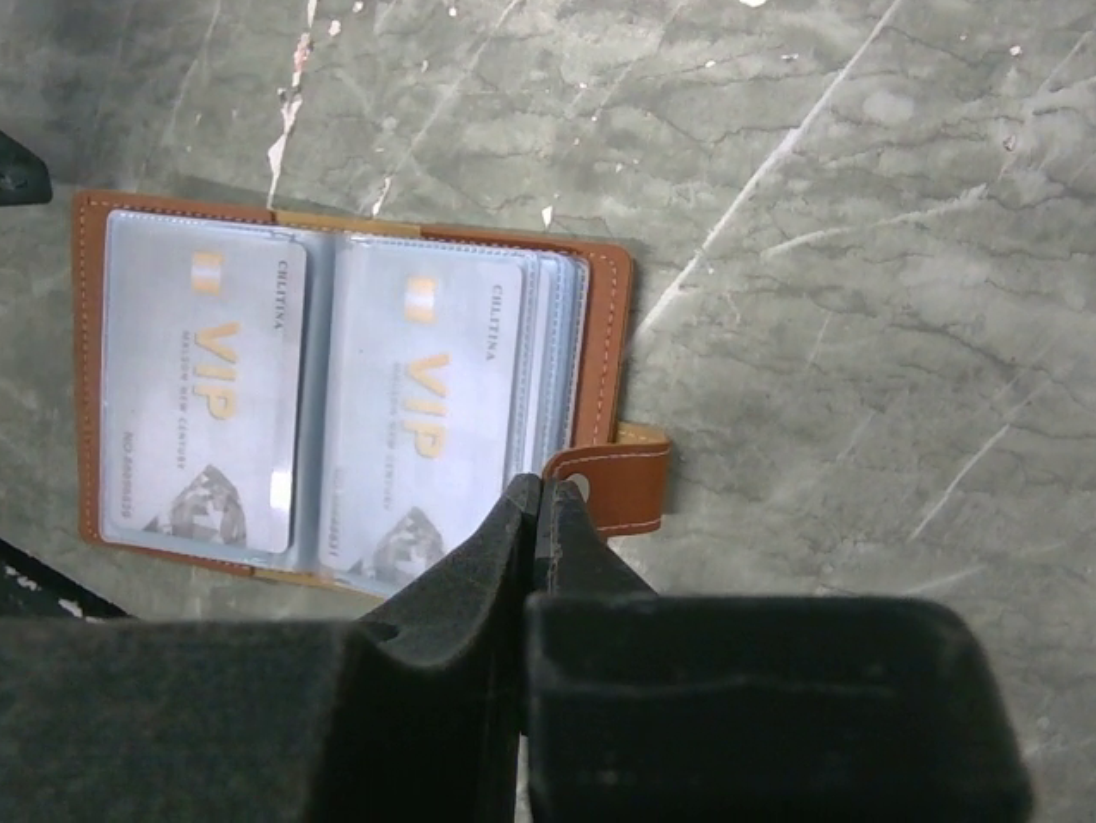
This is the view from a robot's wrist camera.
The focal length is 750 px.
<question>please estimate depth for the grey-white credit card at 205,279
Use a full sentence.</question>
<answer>Along the camera's viewing axis, the grey-white credit card at 205,279 is 199 mm out.</answer>
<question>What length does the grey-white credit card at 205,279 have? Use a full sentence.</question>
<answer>The physical length of the grey-white credit card at 205,279 comes to roughly 91 mm.</answer>
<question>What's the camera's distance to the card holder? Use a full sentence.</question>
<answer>The photo places the card holder at a depth of 170 mm.</answer>
